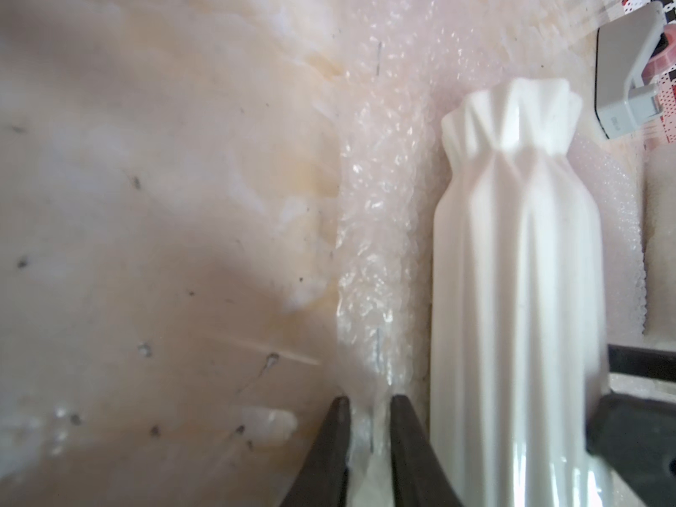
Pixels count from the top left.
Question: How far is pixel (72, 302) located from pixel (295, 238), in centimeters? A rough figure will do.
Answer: approx. 5 centimeters

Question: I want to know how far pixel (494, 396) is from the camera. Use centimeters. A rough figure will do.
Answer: approx. 8 centimeters

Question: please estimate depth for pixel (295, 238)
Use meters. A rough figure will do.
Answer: approx. 0.09 meters

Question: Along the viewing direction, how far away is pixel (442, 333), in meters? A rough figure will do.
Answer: approx. 0.10 meters

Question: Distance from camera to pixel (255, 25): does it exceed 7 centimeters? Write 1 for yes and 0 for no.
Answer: 1

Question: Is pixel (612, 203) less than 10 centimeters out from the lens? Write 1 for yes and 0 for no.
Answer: 0

